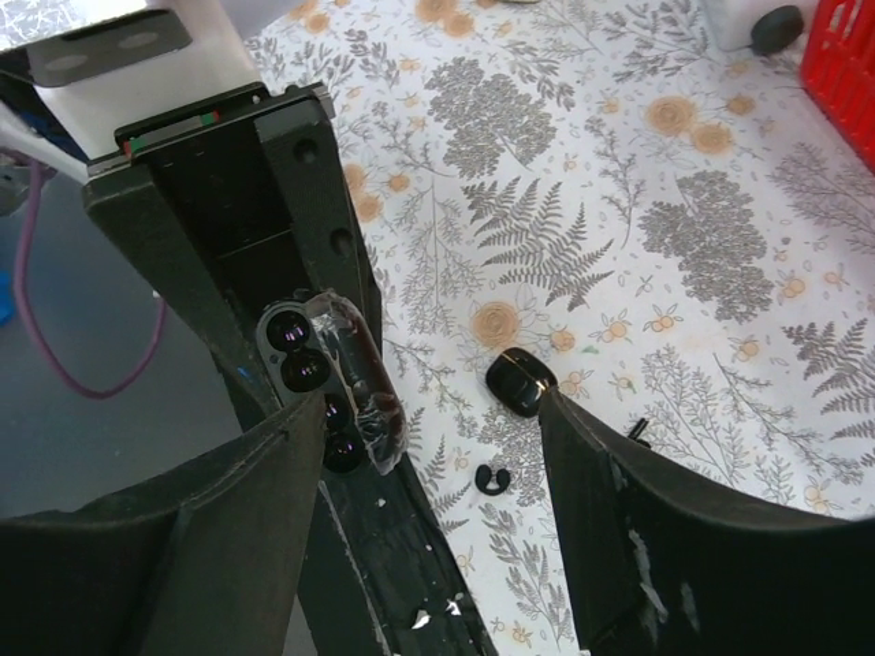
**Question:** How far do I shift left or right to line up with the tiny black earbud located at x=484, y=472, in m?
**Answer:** I'd say 0.037 m to the right.

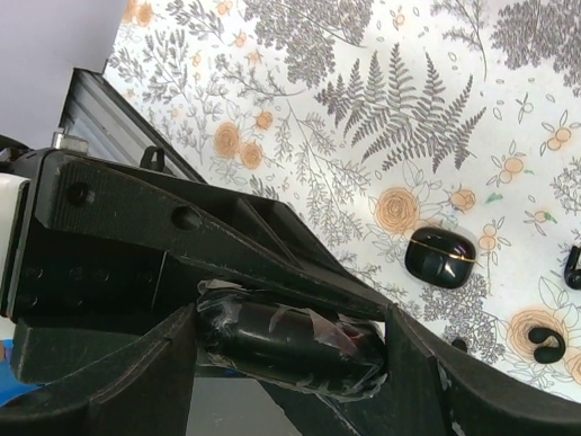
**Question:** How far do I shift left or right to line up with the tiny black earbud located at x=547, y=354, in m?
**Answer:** I'd say 0.182 m to the right.

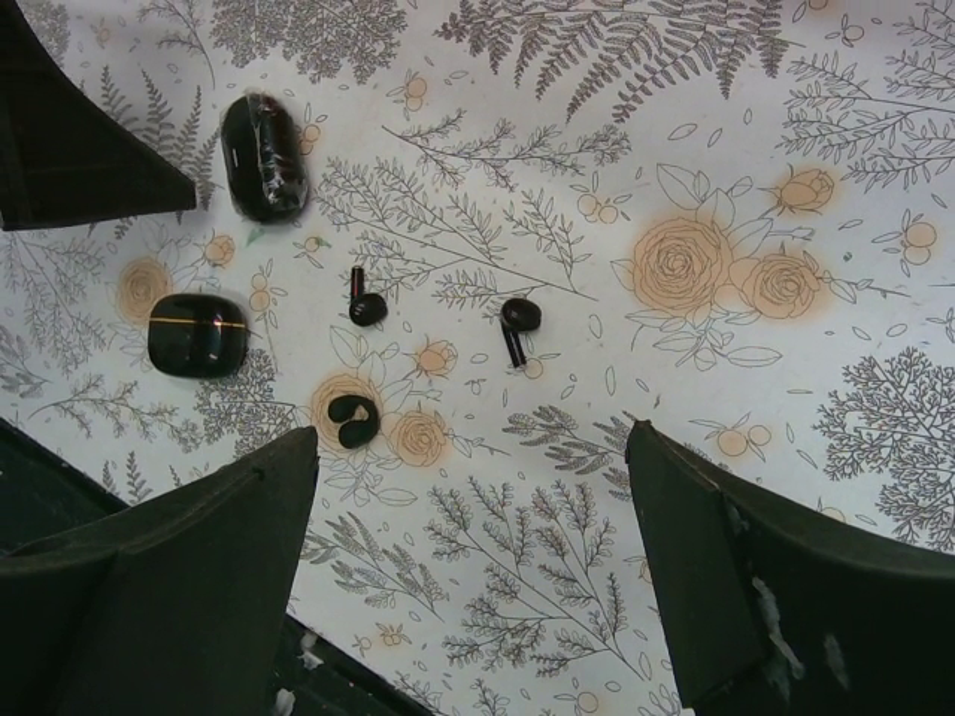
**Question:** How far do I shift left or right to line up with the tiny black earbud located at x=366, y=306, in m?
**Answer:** I'd say 0.053 m to the left.

